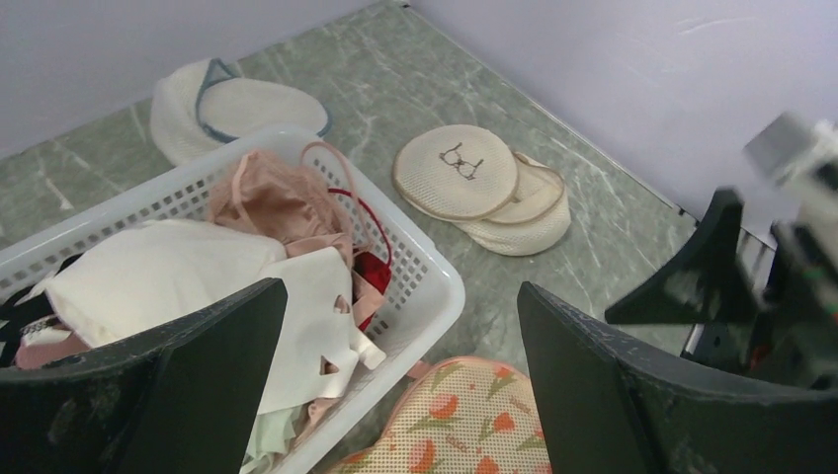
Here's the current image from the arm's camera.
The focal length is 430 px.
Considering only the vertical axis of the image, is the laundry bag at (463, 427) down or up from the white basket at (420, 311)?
Down
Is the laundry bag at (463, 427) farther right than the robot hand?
Yep
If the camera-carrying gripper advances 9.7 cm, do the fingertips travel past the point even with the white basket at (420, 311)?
Nope
